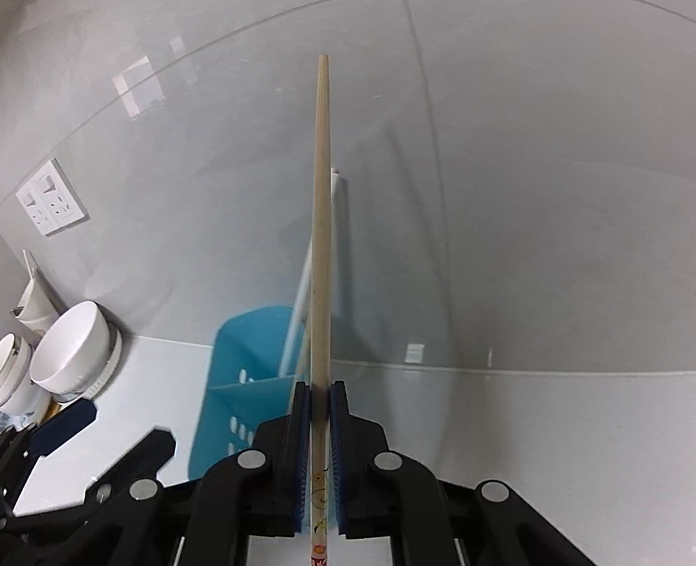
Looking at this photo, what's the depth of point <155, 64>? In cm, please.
about 18.7 cm

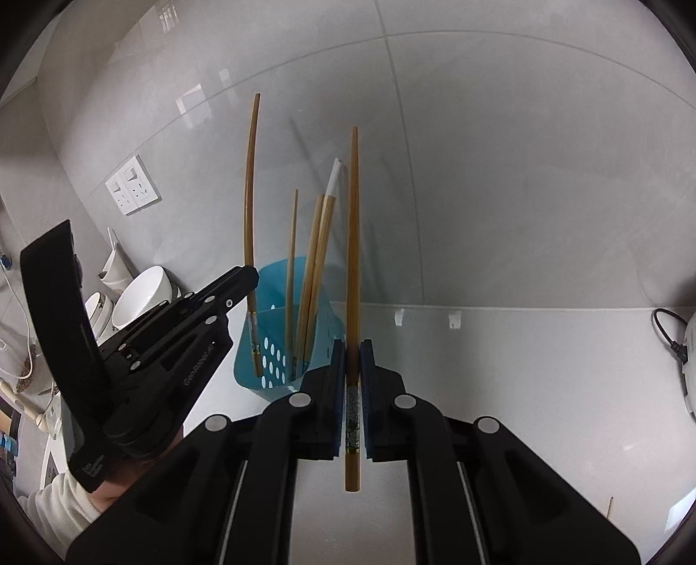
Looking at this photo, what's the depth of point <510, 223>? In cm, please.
about 24.6 cm

